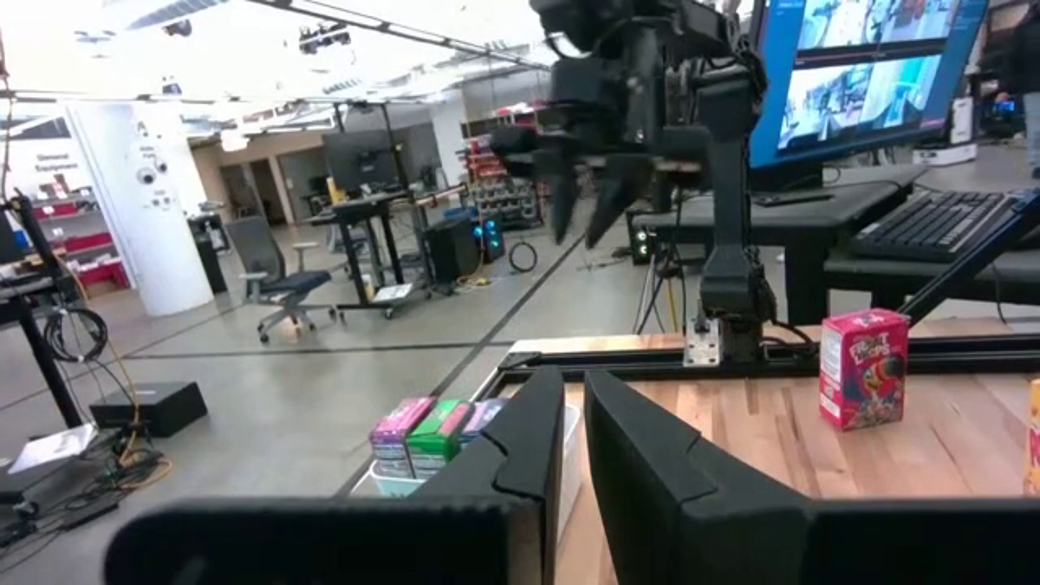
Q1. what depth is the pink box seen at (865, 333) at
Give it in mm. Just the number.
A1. 508

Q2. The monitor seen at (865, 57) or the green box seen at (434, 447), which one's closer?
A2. green box

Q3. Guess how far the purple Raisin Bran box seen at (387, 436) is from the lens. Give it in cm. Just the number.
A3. 48.7

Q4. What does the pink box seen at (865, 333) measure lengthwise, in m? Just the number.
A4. 0.120

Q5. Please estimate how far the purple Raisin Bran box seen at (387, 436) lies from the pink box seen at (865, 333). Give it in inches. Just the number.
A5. 18.5

